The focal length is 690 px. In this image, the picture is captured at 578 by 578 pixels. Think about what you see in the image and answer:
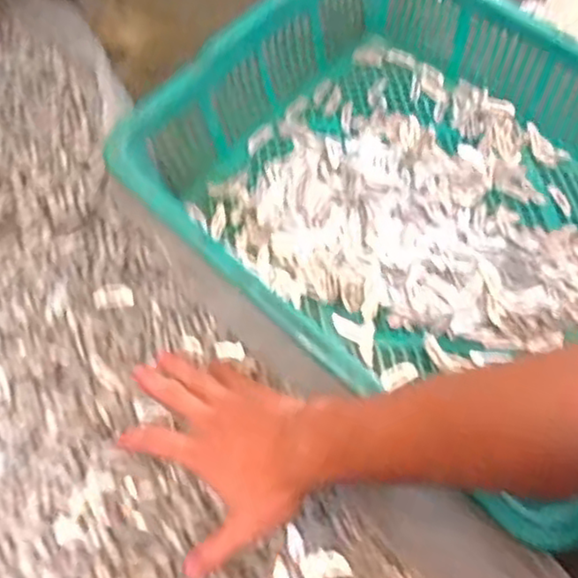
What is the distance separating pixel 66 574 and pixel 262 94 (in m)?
0.442

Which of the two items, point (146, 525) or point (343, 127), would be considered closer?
point (146, 525)

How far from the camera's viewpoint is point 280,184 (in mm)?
683

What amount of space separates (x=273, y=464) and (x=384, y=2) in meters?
0.489

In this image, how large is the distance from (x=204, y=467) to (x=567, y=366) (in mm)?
269

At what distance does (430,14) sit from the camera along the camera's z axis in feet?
2.269

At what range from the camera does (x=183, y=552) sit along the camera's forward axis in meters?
0.548

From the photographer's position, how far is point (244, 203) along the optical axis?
0.681 meters

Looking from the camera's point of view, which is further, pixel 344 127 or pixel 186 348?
pixel 344 127

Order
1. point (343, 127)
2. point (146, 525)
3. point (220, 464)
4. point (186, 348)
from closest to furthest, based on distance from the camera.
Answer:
point (220, 464) → point (146, 525) → point (186, 348) → point (343, 127)

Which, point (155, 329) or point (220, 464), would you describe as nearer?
point (220, 464)

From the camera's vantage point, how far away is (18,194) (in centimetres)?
71.2

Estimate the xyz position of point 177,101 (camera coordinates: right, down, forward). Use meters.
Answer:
(-0.099, -0.168, 0.608)

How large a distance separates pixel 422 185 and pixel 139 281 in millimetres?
283

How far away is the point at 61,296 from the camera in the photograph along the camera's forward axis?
643 mm

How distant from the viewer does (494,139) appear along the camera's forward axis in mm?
682

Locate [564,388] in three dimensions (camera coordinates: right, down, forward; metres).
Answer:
(0.130, 0.047, 0.327)

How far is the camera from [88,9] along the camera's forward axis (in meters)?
0.766

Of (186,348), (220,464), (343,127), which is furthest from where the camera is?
(343,127)

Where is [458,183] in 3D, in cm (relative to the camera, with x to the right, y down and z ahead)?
(16.7, -10.3, 66.0)

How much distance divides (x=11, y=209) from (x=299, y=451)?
1.398 ft

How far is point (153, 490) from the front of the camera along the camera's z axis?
1.885 ft

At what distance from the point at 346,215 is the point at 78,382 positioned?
0.276m
